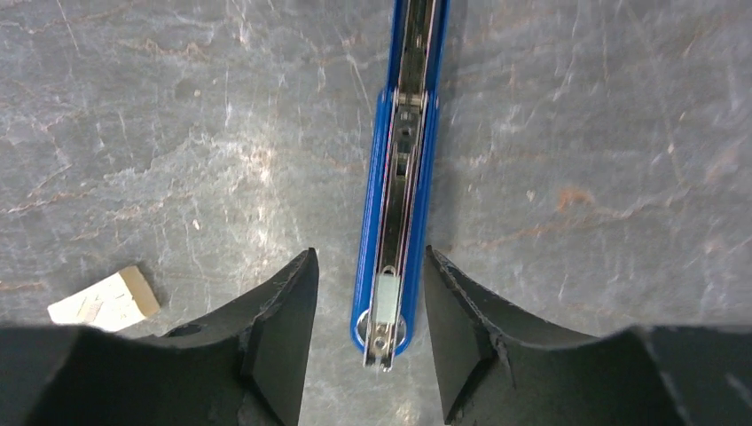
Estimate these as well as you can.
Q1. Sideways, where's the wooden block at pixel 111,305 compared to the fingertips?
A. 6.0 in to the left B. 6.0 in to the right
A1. A.

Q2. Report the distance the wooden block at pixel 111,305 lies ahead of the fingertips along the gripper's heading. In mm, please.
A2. 17 mm

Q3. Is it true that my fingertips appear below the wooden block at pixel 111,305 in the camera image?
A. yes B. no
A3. B.

